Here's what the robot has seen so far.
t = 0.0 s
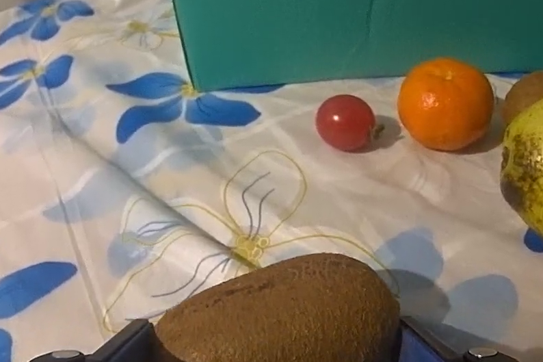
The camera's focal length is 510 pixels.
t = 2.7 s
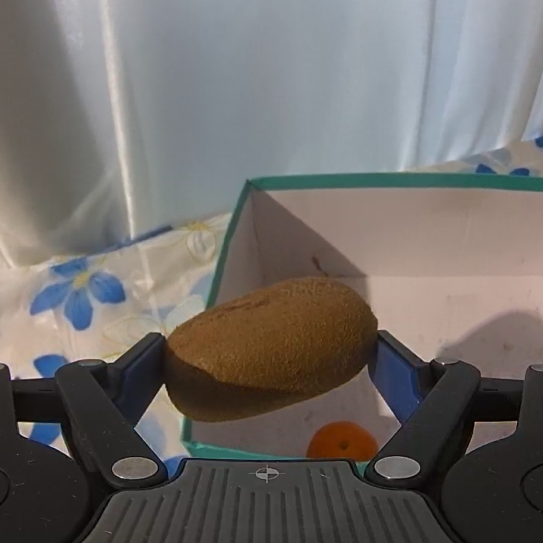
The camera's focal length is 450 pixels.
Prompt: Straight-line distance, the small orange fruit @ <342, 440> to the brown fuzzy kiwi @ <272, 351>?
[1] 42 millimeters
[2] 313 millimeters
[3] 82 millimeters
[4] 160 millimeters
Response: 4

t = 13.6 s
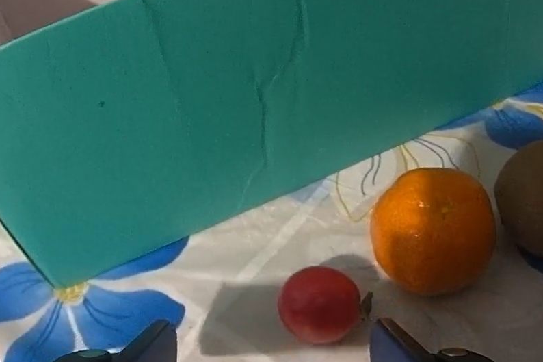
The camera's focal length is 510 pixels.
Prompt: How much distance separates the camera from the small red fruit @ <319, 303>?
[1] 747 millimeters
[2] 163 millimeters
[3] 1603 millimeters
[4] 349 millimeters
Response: 2

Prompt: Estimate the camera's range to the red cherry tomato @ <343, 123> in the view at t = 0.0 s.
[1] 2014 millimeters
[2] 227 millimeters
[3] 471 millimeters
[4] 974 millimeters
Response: 2

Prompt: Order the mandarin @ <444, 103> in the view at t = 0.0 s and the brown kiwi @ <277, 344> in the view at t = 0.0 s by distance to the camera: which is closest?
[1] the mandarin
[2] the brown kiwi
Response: 2

